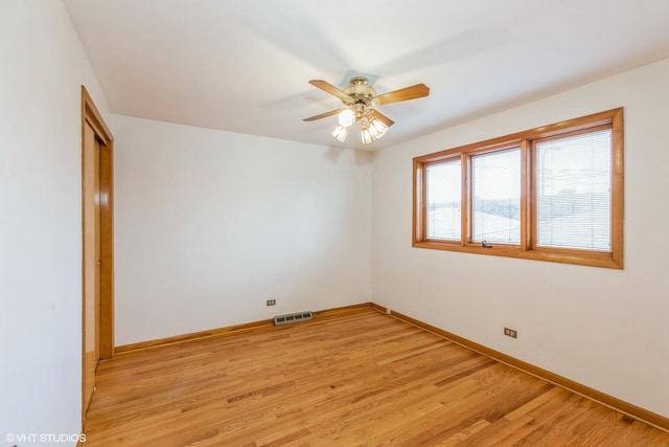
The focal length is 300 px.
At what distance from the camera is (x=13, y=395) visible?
107 centimetres

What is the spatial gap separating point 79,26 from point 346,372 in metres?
3.13

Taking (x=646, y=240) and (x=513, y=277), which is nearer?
(x=646, y=240)

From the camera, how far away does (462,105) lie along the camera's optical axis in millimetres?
2846

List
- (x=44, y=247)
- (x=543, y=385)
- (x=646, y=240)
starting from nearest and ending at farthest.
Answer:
(x=44, y=247)
(x=646, y=240)
(x=543, y=385)

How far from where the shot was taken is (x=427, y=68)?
2.17 meters

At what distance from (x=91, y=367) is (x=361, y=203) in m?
3.64

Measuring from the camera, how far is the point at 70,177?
5.58ft

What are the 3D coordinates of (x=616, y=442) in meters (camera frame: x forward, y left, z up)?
(1.89, -1.79, -1.39)

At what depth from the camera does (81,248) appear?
1867mm

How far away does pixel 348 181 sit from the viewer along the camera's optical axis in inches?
181

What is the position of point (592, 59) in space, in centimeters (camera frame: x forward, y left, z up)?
(204, -176, 112)

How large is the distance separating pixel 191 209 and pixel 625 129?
4076 millimetres

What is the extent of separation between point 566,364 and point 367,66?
291cm

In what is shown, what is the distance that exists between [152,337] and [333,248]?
2500 millimetres

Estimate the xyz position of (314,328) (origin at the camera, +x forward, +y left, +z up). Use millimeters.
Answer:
(3893, 267, -1367)

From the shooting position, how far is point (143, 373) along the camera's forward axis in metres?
2.72

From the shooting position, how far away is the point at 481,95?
2633 mm

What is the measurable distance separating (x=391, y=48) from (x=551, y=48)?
1.03 m

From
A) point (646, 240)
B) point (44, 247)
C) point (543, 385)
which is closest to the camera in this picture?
point (44, 247)

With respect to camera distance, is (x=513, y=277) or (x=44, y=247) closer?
(x=44, y=247)

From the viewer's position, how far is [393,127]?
348cm

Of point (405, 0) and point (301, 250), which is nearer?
point (405, 0)
